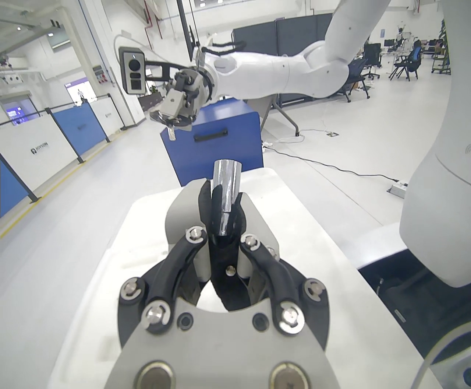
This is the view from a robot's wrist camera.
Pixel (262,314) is 27.1cm above the table.
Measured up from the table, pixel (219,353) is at 27.4cm.
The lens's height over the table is 34.0cm.
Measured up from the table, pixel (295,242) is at 0.0cm.
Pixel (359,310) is 0.0cm above the table.
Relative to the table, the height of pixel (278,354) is 27.1cm.
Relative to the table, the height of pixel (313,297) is 26.4cm.
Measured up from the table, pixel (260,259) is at 26.9cm.
